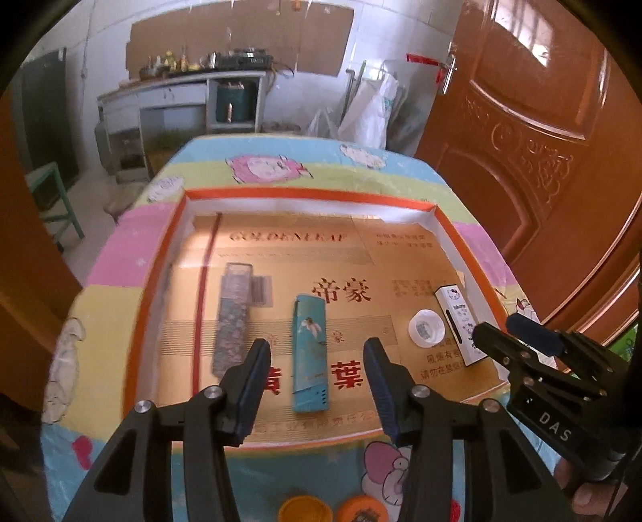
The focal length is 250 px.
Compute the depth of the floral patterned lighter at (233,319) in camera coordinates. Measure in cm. about 14.9 cm
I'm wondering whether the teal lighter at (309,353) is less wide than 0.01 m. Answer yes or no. no
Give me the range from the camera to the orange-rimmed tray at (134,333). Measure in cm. about 12.0 cm
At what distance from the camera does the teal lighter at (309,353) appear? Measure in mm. about 152 mm
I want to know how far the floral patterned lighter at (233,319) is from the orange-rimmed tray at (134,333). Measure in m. about 0.068 m
